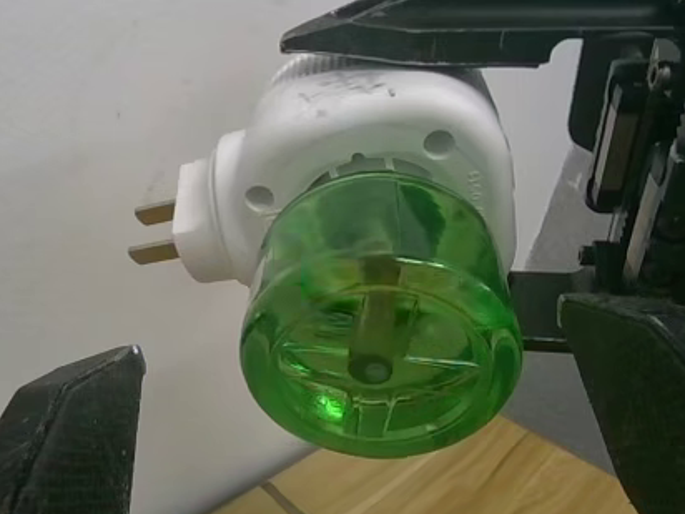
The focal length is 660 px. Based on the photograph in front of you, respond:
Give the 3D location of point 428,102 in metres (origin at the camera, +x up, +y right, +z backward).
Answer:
(0.026, 0.014, -0.114)

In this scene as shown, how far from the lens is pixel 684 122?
4.80 inches

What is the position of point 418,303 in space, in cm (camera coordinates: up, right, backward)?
(-0.7, 1.1, -10.0)

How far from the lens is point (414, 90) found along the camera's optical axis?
4.53 inches

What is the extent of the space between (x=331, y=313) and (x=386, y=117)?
0.120 ft

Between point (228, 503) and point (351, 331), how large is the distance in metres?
0.29

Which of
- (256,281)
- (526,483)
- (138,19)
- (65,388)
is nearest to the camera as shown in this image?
(65,388)

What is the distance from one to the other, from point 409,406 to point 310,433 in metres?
0.02

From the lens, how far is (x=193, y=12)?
21.9 cm

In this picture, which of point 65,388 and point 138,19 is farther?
point 138,19

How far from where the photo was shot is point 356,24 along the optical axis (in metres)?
0.12

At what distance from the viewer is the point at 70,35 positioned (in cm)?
18.7

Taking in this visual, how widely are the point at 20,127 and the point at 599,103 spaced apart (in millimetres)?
151

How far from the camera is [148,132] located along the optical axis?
0.22m

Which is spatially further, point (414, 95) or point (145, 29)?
point (145, 29)

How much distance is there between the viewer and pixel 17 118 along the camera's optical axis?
18.2 cm

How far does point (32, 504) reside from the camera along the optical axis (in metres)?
0.06

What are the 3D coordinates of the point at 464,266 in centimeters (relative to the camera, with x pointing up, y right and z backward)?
(-0.2, 1.8, -10.1)

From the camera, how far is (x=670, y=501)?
0.241 feet

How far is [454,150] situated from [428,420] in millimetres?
47

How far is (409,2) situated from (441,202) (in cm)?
3.6

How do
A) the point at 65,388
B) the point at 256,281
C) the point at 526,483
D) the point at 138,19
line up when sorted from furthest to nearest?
the point at 526,483, the point at 138,19, the point at 256,281, the point at 65,388

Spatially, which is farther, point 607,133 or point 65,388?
point 607,133
